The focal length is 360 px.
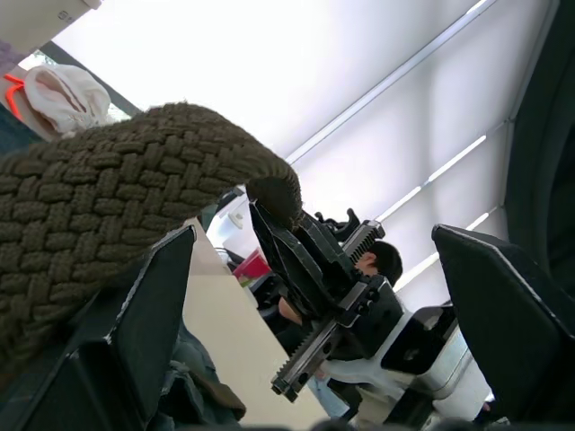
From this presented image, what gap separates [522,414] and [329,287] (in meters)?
0.112

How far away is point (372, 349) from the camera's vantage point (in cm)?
18.6

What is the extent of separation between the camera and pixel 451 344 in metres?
0.158

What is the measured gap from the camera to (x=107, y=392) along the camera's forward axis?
0.198 feet

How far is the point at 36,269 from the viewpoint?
0.201 feet

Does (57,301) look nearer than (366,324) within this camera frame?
Yes

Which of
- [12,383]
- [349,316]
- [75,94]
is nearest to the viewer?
[12,383]

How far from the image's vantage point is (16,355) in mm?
60

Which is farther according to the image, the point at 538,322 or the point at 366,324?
the point at 366,324

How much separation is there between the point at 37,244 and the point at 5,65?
1.532 ft

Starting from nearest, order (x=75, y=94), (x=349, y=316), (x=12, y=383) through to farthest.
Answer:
(x=12, y=383), (x=349, y=316), (x=75, y=94)

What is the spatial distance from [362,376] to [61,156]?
18.1cm

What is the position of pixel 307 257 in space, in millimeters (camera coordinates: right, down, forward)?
(9, 21, 167)

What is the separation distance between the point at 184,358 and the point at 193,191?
362 millimetres

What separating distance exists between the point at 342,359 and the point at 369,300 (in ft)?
0.152

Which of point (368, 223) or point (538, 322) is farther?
point (368, 223)

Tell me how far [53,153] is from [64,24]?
446 millimetres

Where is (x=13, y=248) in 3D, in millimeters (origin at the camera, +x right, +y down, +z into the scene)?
(-49, 6, 61)

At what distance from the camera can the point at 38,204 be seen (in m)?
0.063

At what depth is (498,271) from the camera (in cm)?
7.4

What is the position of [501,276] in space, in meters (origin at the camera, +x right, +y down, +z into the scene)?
(0.045, 0.013, 0.073)

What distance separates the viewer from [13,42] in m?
0.376

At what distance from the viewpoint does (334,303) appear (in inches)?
6.81
